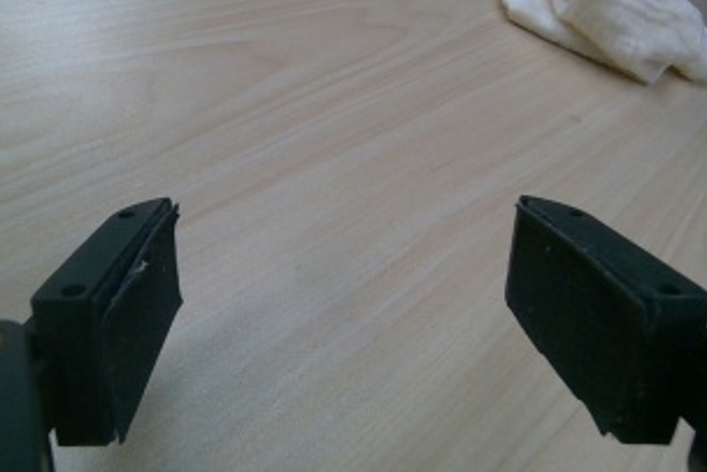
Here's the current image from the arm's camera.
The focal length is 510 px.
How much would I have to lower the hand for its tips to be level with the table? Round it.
Around 4 cm.
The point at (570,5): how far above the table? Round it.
Around 2 cm.
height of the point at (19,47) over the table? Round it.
Around 0 cm.
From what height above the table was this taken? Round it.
Around 13 cm.
